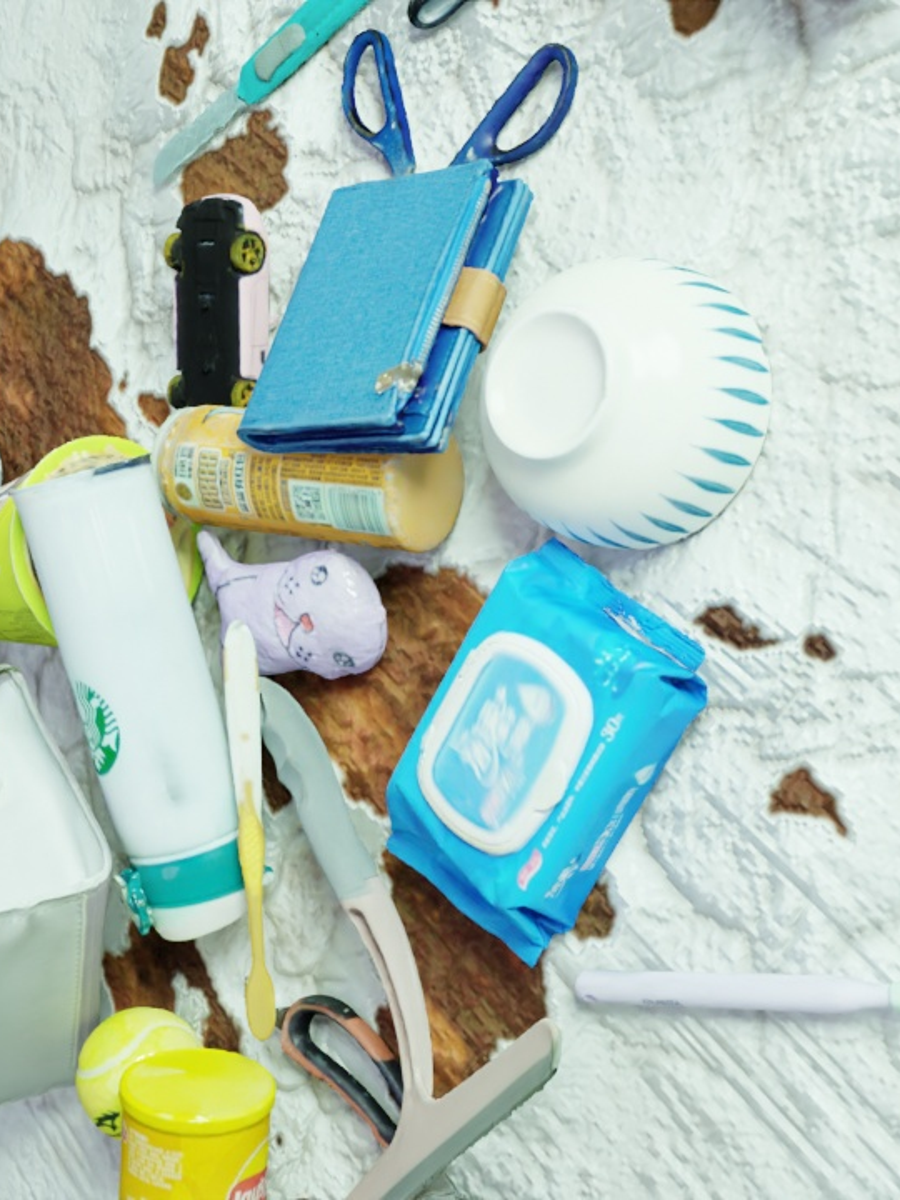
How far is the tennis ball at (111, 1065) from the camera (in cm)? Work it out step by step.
Edge pixels: (177, 1014), (86, 1113)
Physical span parallel to the image plane: about 6.6 cm
Apparent span = sqrt((177 - 86)^2 + (1113 - 1014)^2) = 134 px
Focal length: about 1530 px
Distance from the camera = focal length * physical span / apparent span = 1530 * 6.6 / 134 = 75.4 cm
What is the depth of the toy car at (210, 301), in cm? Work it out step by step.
Edge pixels: (213, 195), (222, 405)
Physical span parallel to the image plane: about 10.5 cm
Apparent span = sqrt((222 - 213)^2 + (405 - 195)^2) = 210 px
Distance from the camera = focal length * physical span / apparent span = 1530 * 10.5 / 210 = 76.5 cm
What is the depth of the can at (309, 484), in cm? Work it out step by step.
Edge pixels: (153, 456), (462, 503)
Physical span parallel to the image plane: about 14.4 cm
Apparent span = sqrt((462 - 153)^2 + (503 - 456)^2) = 313 px
Distance from the camera = focal length * physical span / apparent span = 1530 * 14.4 / 313 = 70.4 cm
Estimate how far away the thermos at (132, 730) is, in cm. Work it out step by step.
Edge pixels: (80, 472), (215, 933)
Physical span parallel to the image plane: about 22.6 cm
Apparent span = sqrt((215 - 80)^2 + (933 - 472)^2) = 480 px
Distance from the camera = focal length * physical span / apparent span = 1530 * 22.6 / 480 = 72.0 cm
